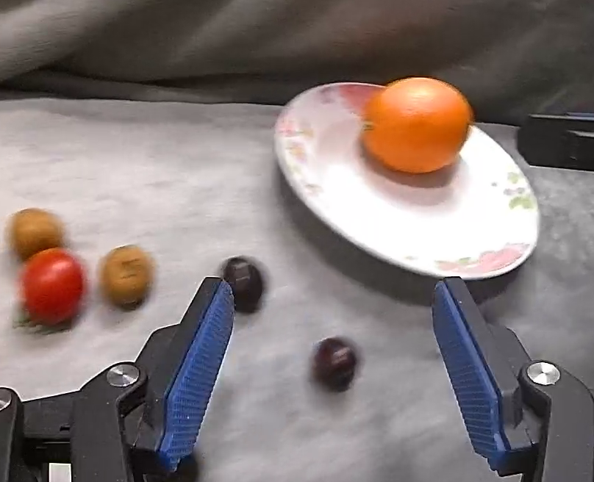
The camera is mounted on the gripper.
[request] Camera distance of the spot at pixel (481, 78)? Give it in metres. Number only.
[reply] 0.362
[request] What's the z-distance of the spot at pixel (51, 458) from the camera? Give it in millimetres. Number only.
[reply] 73
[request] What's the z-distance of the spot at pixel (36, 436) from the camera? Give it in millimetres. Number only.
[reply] 72
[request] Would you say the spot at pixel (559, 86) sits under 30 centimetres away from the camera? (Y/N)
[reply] N.
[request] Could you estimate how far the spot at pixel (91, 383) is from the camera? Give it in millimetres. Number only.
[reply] 81
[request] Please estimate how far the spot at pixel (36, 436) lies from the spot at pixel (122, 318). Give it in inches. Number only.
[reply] 5.0
